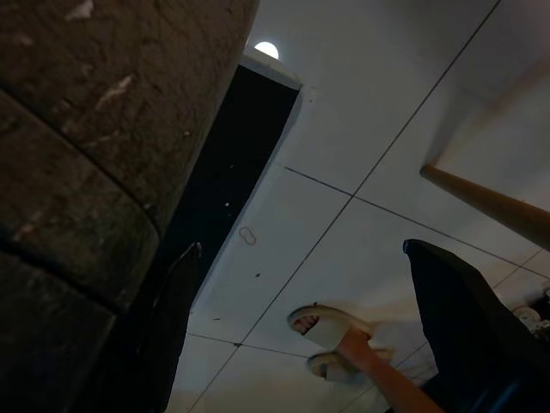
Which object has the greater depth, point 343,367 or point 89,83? Point 343,367
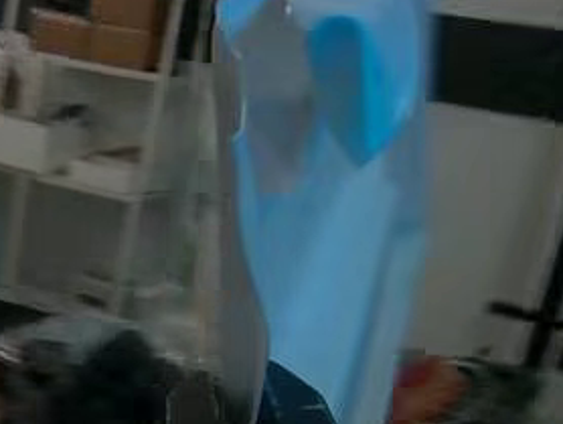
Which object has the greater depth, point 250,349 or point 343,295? Point 343,295
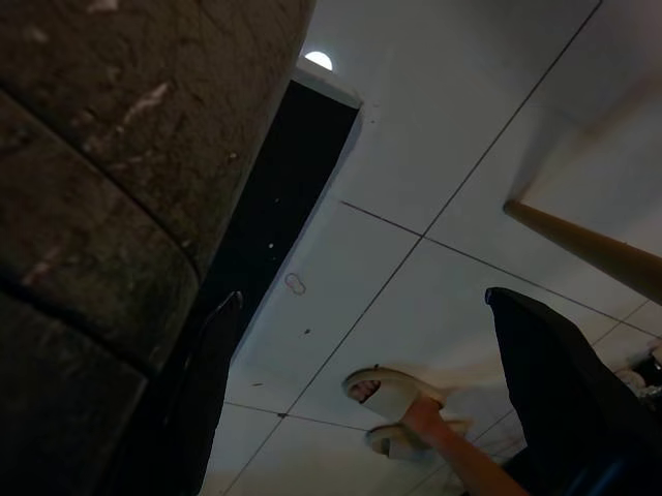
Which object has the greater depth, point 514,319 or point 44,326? Point 514,319
